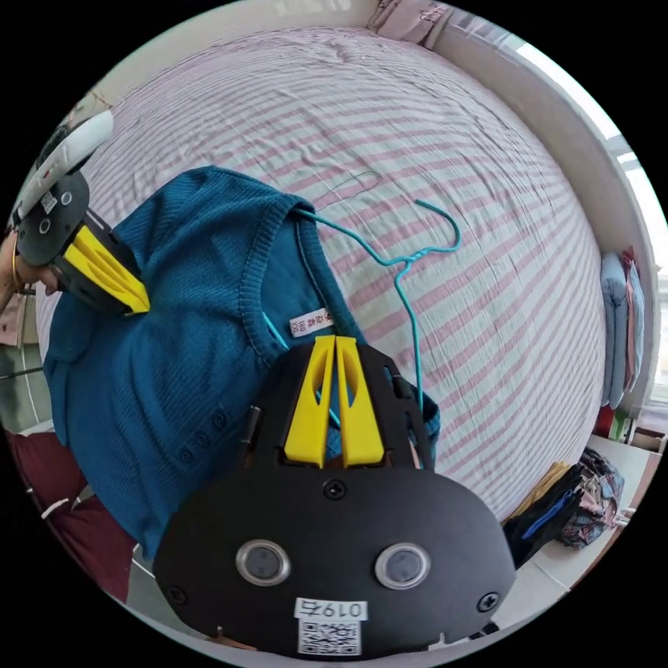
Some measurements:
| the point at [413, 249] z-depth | 7.5 in |
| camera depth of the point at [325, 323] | 7.0 in |
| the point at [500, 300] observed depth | 8.0 in |
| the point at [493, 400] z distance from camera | 8.1 in |
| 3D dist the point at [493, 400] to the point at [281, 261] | 12.4 in |
